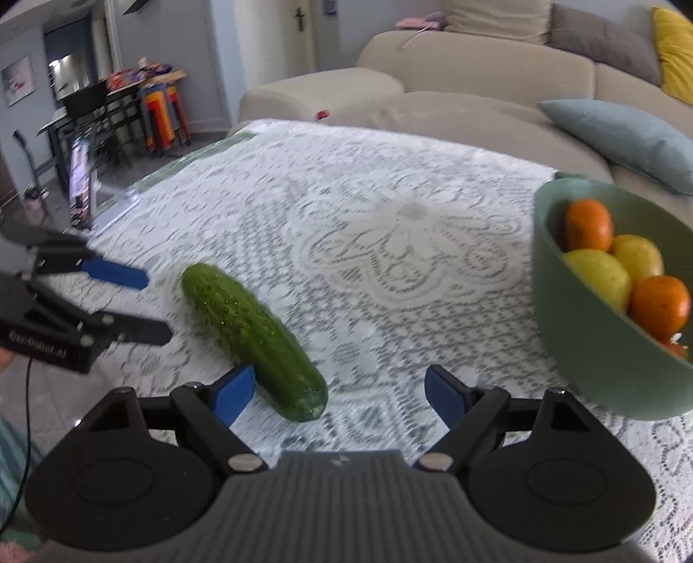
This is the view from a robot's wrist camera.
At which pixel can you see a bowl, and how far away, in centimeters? [607, 355], 11 cm
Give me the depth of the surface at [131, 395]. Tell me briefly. Close to 7 cm.
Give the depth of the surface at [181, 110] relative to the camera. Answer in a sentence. That's 217 cm.
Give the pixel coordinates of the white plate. I can't tell, because I don't see any white plate.
